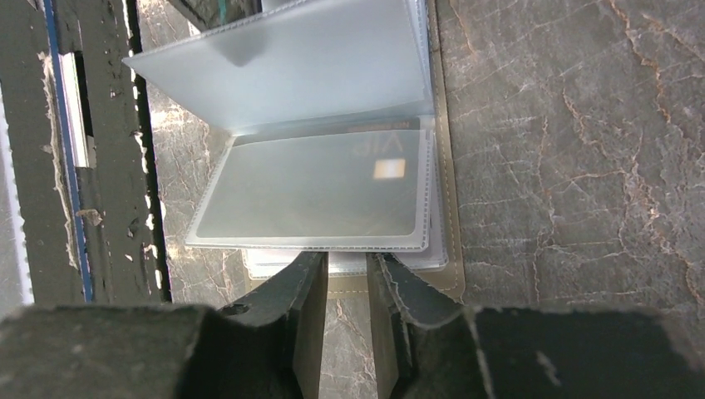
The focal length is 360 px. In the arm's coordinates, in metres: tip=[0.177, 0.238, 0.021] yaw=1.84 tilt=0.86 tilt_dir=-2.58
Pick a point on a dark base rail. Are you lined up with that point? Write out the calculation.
Dark base rail: at (50, 167)
Going straight down, the gripper lands at: (358, 234)
Error right in the image ≈ -0.206 m
Error up in the image ≈ 0.031 m
Image right, in the arm's axes = (cos(yaw), sin(yaw)) = (cos(1.84), sin(1.84)) = (-0.266, 0.964)
Image up, in the arm's axes = (-sin(yaw), cos(yaw)) = (-0.964, -0.266)
Move = error right × image right + error up × image up = -0.206 × (-0.266, 0.964) + 0.031 × (-0.964, -0.266) = (0.025, -0.207) m
New position = tip + move = (0.177, 0.238) + (0.025, -0.207) = (0.202, 0.031) m
Length of the move = √(0.025² + (-0.207)²) = 0.209 m
Lined up (within 0.02 m)? 0.209 ≥ 0.02, so no
